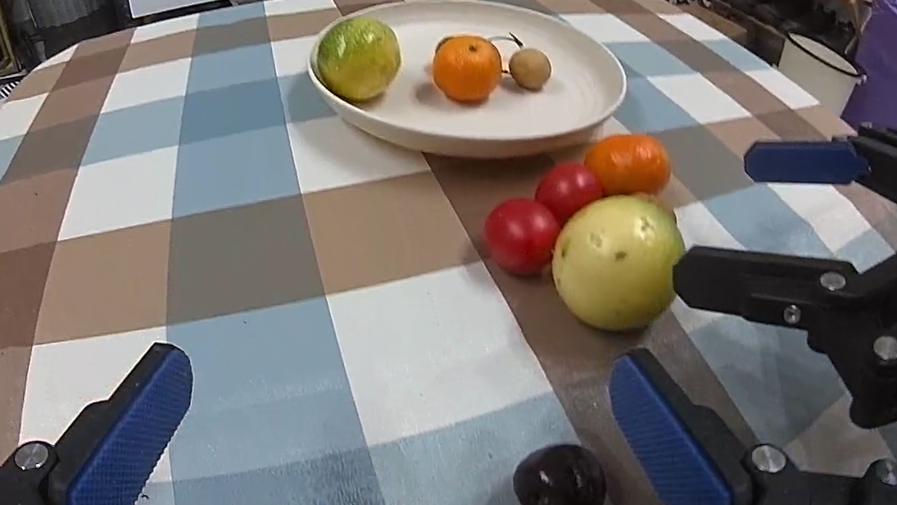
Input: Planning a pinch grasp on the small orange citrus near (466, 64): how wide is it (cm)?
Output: Just about 4.1 centimetres.
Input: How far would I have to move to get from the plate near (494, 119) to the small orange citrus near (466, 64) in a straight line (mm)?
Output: My estimate is 36 millimetres.
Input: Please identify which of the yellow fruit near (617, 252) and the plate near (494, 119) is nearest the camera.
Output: The yellow fruit is closer to the camera.
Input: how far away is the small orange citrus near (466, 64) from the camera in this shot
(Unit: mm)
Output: That's 277 millimetres.
